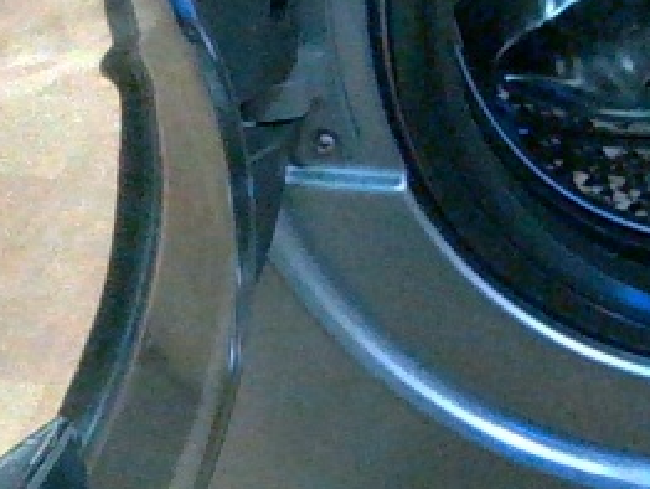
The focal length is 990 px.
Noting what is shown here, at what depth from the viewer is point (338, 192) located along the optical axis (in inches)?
17.39

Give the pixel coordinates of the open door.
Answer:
(174, 244)

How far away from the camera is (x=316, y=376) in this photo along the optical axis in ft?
1.623

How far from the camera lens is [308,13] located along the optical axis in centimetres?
39.0

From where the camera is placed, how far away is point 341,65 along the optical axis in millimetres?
412

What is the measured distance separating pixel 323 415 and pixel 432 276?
101 mm

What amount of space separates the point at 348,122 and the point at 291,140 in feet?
0.089

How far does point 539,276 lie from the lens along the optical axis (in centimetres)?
46.9

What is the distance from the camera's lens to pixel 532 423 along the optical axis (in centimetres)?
49.9

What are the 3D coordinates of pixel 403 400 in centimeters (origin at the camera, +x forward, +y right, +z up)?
(49.5, 4.0, -7.9)

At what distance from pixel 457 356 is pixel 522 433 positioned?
5.7 cm

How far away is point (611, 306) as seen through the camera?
0.472m

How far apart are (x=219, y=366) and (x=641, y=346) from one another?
26.2 centimetres

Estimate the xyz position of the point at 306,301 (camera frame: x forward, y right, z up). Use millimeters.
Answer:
(469, -8, -27)

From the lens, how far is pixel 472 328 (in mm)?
474
